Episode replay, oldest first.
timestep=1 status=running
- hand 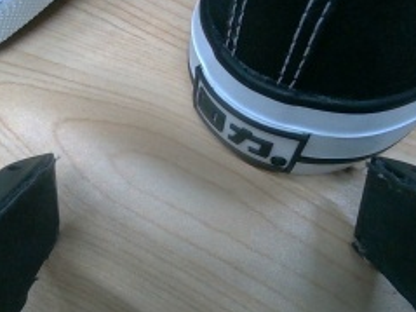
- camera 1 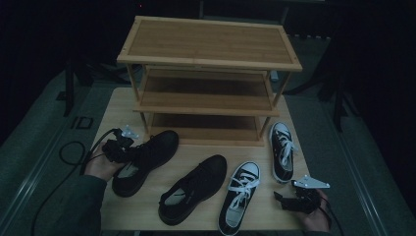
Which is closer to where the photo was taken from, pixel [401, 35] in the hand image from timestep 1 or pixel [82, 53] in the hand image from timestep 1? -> Pixel [401, 35] in the hand image from timestep 1
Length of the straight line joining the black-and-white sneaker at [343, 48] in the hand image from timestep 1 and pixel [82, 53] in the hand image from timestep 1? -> 3 inches
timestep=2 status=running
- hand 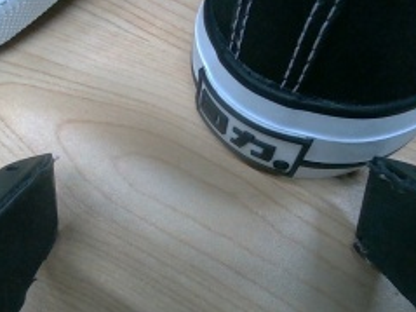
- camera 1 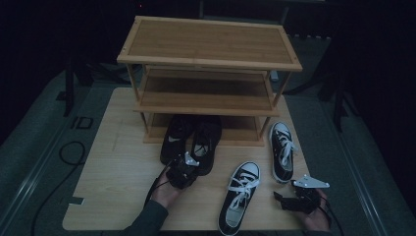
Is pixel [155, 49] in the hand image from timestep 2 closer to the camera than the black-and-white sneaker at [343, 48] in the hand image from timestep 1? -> No
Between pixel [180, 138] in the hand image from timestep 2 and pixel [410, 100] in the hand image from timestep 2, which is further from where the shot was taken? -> Pixel [180, 138] in the hand image from timestep 2
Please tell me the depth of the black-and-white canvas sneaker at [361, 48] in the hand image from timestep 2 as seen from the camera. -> 3 inches
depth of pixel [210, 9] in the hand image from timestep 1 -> 4 inches
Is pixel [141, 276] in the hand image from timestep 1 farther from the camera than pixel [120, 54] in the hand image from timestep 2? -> No
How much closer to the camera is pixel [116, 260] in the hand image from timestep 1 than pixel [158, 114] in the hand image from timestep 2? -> 1 inch
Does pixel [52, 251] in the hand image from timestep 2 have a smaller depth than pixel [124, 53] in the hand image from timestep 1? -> Yes
